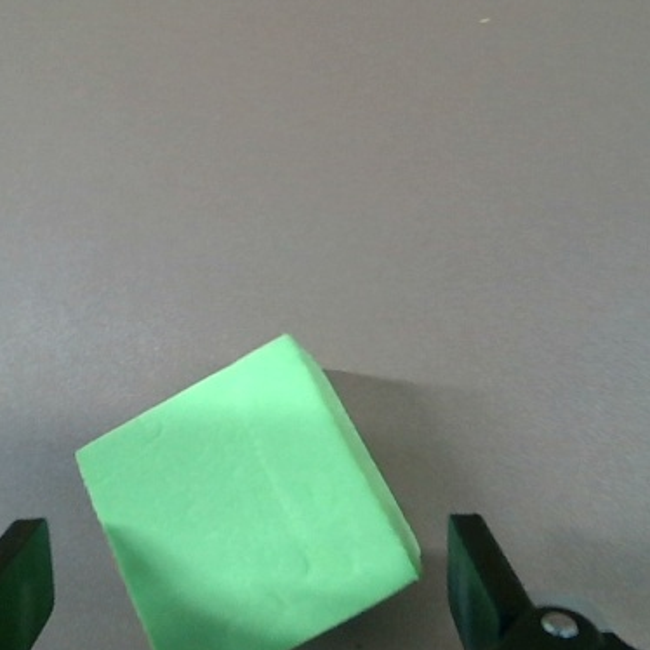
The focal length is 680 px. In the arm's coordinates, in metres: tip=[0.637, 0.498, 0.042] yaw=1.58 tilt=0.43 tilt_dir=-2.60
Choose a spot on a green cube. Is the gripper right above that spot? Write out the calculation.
Green cube: at (244, 543)
Spot straight below the gripper: (252, 525)
Offset right in the picture ≈ 0.003 m
Offset up in the picture ≈ -0.002 m
Picture right, in the arm's axes = (cos(yaw), sin(yaw)) = (cos(1.58), sin(1.58)) = (-0.009, 1.000)
Picture up, in the arm's axes = (-sin(yaw), cos(yaw)) = (-1.000, -0.009)
Move = offset right · picture right + offset up · picture up = 0.003 · (-0.009, 1.000) + (-0.002) · (-1.000, -0.009) = (0.002, 0.003) m
Goal = tip + move = (0.637, 0.498) + (0.002, 0.003) = (0.639, 0.501) m
Distance to move = √(0.002² + 0.003²) = 0.004 m
Lined up (within 0.02 m)? 0.004 < 0.02, so yes
